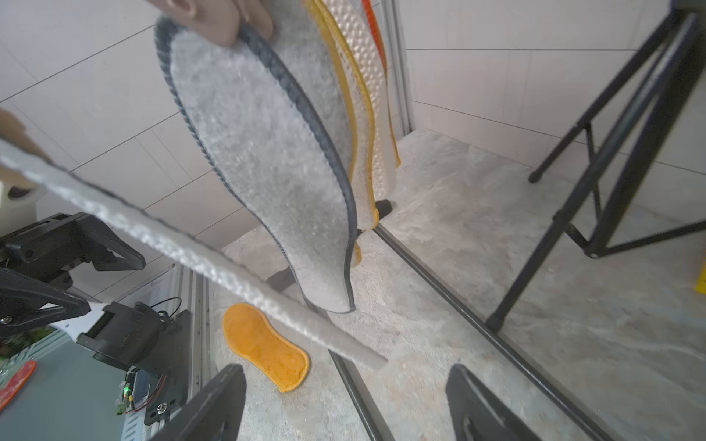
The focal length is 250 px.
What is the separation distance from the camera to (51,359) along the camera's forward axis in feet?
2.075

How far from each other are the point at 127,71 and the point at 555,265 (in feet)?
2.749

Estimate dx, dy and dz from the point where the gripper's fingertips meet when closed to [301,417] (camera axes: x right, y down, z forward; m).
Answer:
(-0.058, 0.192, 0.255)

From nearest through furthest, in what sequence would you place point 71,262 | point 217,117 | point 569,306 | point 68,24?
1. point 217,117
2. point 71,262
3. point 569,306
4. point 68,24

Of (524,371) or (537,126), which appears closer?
(524,371)

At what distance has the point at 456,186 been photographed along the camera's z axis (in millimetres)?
545

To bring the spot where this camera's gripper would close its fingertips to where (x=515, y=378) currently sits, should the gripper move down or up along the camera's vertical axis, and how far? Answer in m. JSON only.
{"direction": "down", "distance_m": 0.112}

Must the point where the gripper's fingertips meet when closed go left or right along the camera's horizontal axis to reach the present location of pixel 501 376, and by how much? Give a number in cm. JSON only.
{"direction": "right", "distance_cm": 19.5}

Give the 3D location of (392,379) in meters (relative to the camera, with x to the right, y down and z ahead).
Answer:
(0.069, 0.188, 0.342)

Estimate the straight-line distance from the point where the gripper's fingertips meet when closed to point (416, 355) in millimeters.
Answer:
298

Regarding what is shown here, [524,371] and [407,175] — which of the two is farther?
[407,175]

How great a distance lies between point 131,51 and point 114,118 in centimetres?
13.4

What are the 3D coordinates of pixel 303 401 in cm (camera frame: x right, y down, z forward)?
(-5.7, 22.9, 36.1)

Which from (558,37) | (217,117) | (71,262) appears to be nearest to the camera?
(217,117)

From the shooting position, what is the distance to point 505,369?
30.5 centimetres

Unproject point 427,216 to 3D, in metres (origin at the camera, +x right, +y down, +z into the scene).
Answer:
(0.178, -0.033, 0.517)

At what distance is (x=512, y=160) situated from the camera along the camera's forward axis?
0.531m

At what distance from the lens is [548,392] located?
27.4 centimetres

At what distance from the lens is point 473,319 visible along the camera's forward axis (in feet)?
1.139

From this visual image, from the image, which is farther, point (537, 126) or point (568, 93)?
point (537, 126)

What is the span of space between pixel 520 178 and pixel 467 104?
0.196m

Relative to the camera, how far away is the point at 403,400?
0.322 meters

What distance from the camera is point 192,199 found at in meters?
0.667

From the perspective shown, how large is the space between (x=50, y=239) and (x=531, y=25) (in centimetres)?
69.1

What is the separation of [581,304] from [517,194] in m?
0.217

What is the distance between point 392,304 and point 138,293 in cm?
71.8

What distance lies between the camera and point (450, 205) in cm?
51.5
